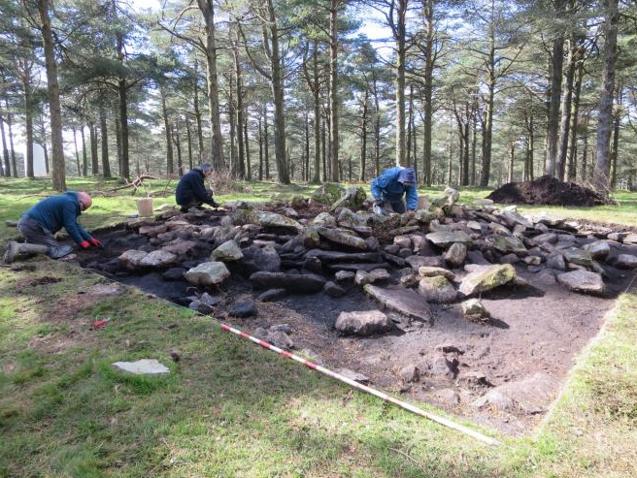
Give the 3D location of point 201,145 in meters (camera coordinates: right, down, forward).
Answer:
(-6.58, -5.23, 20.92)

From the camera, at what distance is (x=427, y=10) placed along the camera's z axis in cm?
1503

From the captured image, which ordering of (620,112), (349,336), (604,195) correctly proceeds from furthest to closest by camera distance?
(620,112), (604,195), (349,336)

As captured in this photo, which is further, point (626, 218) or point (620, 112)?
point (620, 112)

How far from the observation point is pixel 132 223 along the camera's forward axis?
21.2 ft

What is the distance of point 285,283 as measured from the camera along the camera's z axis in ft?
13.4

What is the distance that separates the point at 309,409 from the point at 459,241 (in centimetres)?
354

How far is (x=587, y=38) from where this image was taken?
12.8 m

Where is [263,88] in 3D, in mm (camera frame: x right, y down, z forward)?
(-2680, -7315, 18182)

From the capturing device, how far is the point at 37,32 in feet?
50.6

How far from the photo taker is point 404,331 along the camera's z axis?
3333 millimetres

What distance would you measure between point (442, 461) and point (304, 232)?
11.9 ft

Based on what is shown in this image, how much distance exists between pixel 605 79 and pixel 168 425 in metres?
13.8

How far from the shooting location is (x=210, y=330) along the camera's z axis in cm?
302

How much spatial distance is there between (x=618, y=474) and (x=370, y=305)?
7.60 ft

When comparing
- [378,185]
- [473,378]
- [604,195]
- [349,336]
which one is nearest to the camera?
[473,378]

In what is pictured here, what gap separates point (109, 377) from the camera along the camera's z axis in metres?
2.27

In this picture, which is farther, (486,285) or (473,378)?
(486,285)

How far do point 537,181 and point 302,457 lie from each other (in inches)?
424

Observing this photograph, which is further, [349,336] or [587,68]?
[587,68]

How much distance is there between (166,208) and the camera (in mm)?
7889

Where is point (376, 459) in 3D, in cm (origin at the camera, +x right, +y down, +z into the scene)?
(27, 103, 173)

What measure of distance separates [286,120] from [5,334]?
90.1 ft
